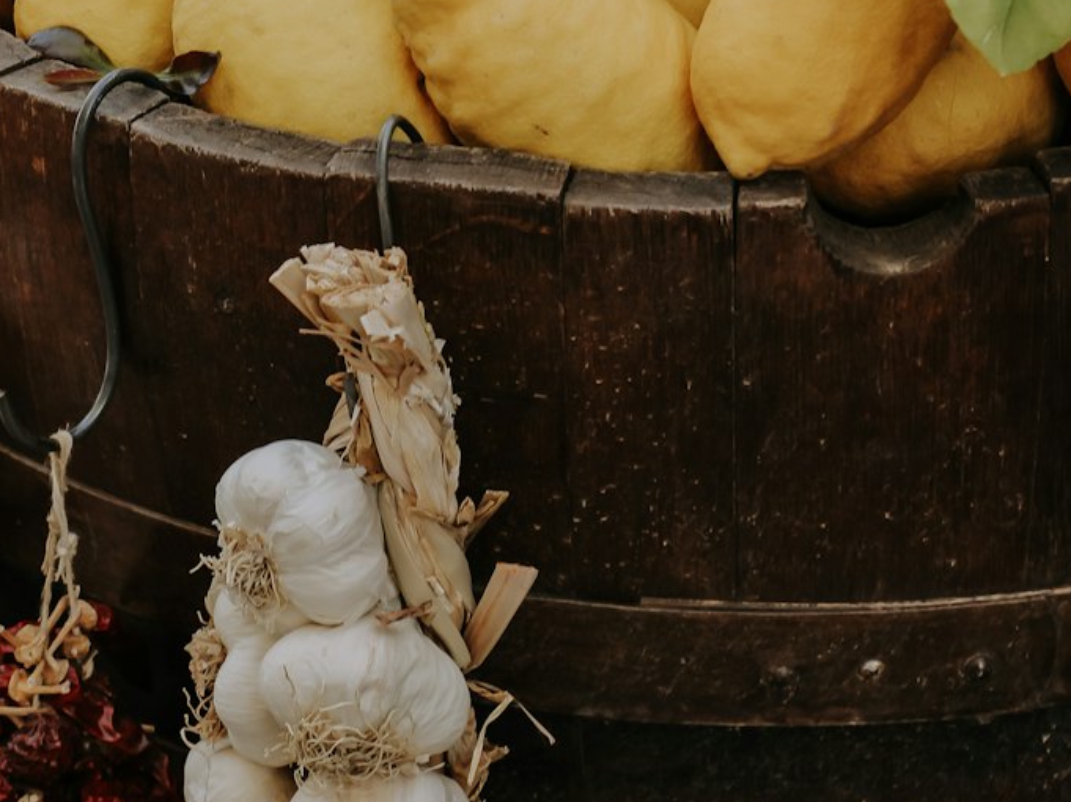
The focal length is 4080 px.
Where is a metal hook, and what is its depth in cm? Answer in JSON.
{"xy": [99, 268], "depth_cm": 100.0}
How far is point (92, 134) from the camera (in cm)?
99.4
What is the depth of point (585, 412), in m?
0.969
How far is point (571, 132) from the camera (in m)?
0.980
